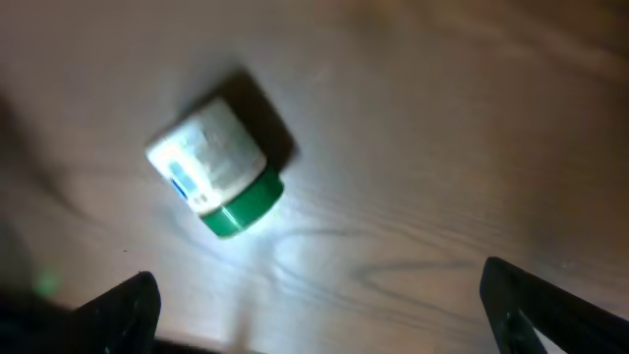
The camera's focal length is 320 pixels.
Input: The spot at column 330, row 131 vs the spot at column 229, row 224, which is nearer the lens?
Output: Going with the spot at column 229, row 224.
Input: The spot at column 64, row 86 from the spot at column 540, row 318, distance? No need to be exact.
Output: Roughly 33 centimetres in a straight line.
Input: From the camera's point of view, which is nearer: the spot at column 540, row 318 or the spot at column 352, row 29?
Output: That would be the spot at column 540, row 318.
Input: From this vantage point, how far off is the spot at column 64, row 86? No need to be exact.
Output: I'd say 26 centimetres.
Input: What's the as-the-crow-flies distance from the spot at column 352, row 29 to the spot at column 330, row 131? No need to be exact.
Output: Estimated: 8 centimetres.
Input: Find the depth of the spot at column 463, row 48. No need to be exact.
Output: Its depth is about 24 centimetres.
